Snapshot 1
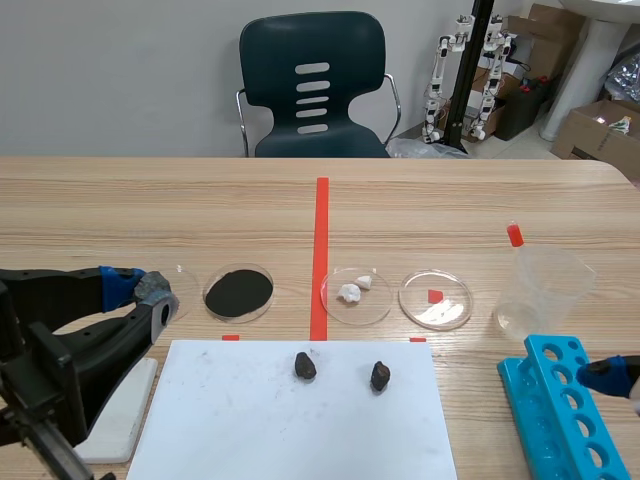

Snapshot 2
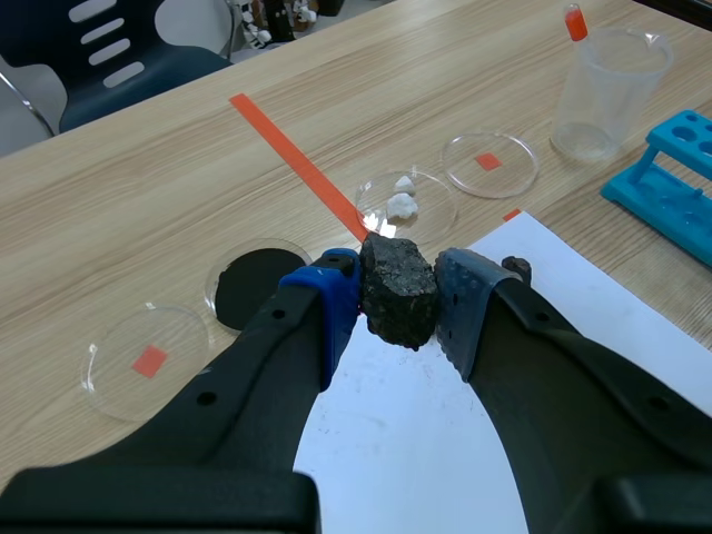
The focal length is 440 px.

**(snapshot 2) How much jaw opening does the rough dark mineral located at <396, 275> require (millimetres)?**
25 mm

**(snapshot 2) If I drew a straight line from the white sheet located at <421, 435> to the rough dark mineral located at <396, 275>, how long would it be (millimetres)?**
175 mm

